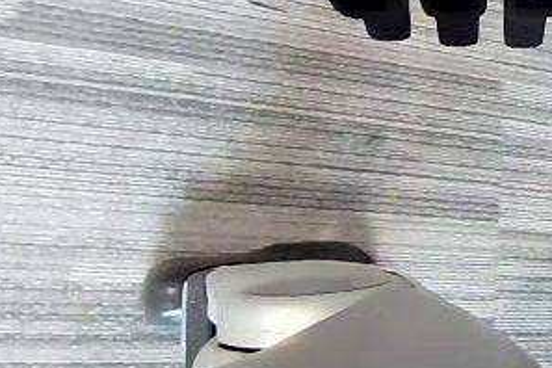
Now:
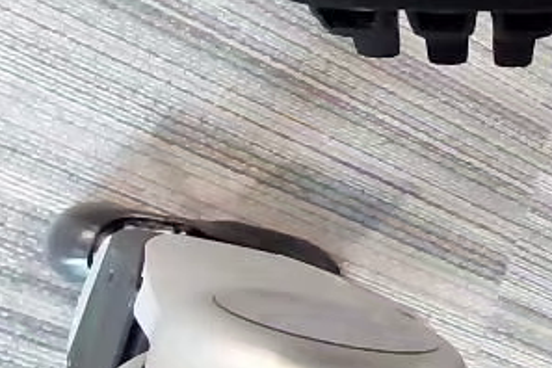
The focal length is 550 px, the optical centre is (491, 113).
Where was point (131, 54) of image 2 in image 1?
[139, 139]
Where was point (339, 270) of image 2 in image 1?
[368, 256]
